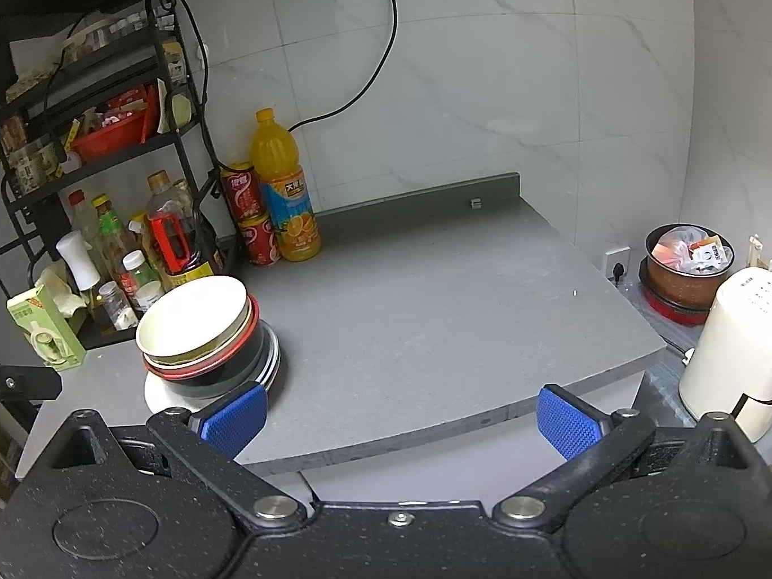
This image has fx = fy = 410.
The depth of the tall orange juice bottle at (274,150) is 62.6 centimetres.
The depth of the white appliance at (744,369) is 45.0 centimetres.
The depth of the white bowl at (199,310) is 48.6 centimetres.
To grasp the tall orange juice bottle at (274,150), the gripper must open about 7.7 centimetres.
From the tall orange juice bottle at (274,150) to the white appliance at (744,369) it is 81.6 centimetres.
